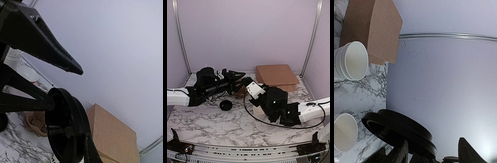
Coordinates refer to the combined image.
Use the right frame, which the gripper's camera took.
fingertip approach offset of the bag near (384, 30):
14.0 inches
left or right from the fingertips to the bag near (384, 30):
left
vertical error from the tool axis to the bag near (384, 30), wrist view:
up 4.4 inches
